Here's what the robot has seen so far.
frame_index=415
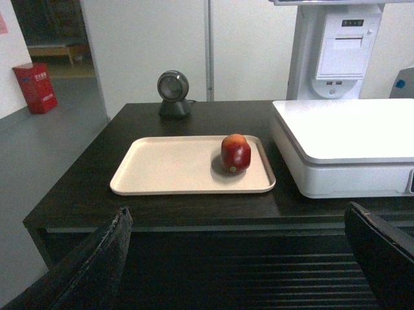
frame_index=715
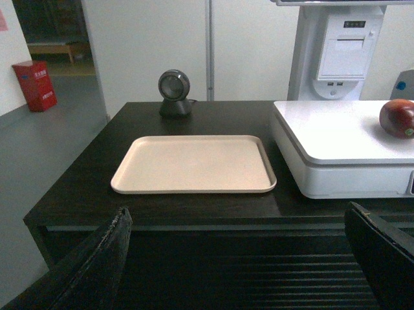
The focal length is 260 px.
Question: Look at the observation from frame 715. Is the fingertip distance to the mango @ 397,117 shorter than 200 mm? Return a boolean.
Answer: False

